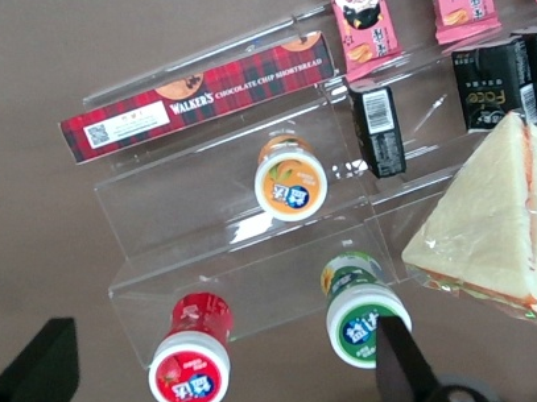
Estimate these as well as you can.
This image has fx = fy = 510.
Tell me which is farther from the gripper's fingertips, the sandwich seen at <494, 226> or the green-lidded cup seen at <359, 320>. the sandwich
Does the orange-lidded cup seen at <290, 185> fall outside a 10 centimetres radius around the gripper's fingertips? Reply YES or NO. YES
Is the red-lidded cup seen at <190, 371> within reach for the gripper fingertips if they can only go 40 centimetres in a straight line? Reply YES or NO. YES
